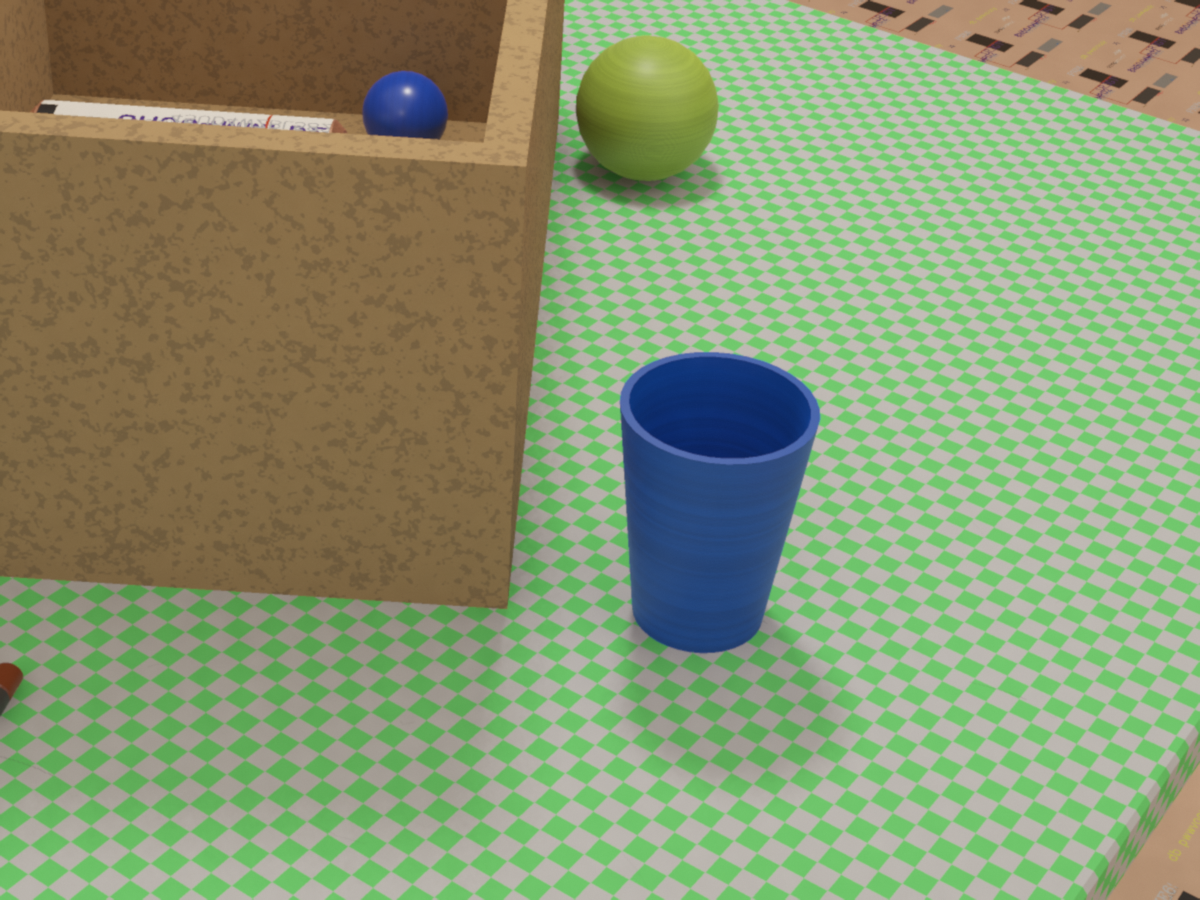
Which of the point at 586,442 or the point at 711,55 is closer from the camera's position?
the point at 586,442

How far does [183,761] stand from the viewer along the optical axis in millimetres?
641

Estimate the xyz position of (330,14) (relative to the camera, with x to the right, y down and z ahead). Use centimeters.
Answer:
(-12.8, -20.6, 97.8)

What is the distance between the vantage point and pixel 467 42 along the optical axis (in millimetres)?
984

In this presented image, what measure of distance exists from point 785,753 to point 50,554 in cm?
25.7

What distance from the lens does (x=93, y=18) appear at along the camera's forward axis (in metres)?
0.983

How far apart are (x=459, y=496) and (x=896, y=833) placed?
178 mm

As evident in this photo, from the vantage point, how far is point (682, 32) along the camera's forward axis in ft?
3.670

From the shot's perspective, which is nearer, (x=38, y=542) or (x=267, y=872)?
(x=267, y=872)

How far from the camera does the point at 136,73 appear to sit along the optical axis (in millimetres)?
999

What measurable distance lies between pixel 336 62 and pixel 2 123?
39.0 centimetres

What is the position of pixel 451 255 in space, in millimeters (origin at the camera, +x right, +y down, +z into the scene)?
(-45, -59, 631)

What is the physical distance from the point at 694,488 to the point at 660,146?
0.325m

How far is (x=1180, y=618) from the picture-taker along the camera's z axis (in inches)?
28.65

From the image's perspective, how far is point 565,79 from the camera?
1.061 metres

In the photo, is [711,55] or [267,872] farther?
[711,55]

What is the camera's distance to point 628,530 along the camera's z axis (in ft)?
2.261
